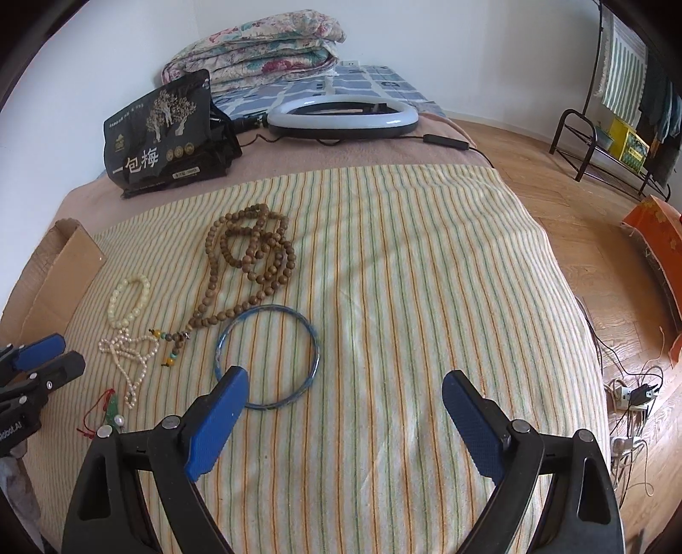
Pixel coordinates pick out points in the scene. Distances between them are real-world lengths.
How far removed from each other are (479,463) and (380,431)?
0.073 metres

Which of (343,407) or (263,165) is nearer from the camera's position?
(343,407)

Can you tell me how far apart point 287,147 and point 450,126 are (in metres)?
0.303

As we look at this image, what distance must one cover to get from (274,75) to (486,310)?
1093 mm

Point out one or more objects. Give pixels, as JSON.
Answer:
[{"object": "orange box", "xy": [657, 239]}, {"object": "wooden floor", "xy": [597, 239]}, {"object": "bangle", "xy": [269, 356]}]

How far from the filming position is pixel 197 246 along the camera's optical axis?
0.698 feet

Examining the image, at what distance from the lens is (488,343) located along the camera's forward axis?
0.509 ft

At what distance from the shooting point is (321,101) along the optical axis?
0.420 meters

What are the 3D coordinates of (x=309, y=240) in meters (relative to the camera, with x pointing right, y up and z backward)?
(-0.027, 0.044, -0.206)

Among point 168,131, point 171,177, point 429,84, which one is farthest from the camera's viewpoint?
point 429,84

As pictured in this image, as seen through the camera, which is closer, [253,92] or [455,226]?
[455,226]

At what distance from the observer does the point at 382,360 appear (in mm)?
155

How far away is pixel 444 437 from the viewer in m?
0.126

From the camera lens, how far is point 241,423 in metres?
0.135

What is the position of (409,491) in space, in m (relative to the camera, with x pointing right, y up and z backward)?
(0.036, -0.106, -0.110)

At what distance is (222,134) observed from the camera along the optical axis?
0.266 m

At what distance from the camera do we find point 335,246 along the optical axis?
0.203 m

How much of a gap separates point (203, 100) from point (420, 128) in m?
0.324
